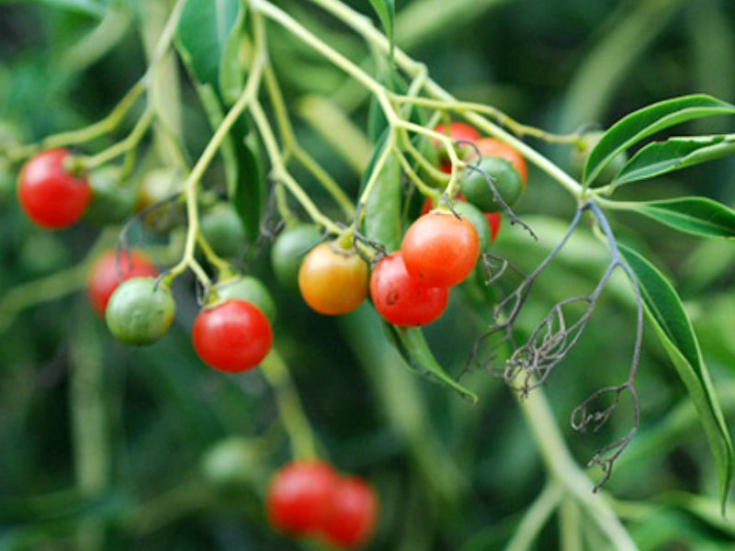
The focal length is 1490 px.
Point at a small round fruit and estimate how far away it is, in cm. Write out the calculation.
Pixel: (52, 190)
Opposite edges: (35, 155), (69, 225)
Size in the image = √((69 - 35)² + (225 - 155)²) = 78 px
True size ≈ 1.0 cm
Distance = focal length · true size / size in the image = 1490 · 1.0 / 78 = 19.1 cm
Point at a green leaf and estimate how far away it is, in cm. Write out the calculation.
Pixel: (384, 201)
Opposite edges: (385, 131), (386, 248)
Size in the image = √((386 - 385)² + (248 - 131)²) = 117 px
True size ≈ 1.3 cm
Distance = focal length · true size / size in the image = 1490 · 1.3 / 117 = 16.6 cm
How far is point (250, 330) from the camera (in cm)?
17.6
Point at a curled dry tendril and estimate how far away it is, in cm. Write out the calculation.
Pixel: (559, 341)
Opposite edges: (537, 269), (605, 481)
Size in the image = √((605 - 537)² + (481 - 269)²) = 223 px
True size ≈ 2.6 cm
Distance = focal length · true size / size in the image = 1490 · 2.6 / 223 = 17.4 cm
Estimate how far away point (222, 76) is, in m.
0.186
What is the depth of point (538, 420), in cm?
22.8
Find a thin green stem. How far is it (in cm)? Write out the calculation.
Pixel: (488, 112)
Opposite edges: (394, 94), (578, 140)
Size in the image = √((578 - 394)² + (140 - 94)²) = 190 px
True size ≈ 2.3 cm
Distance = focal length · true size / size in the image = 1490 · 2.3 / 190 = 18.0 cm
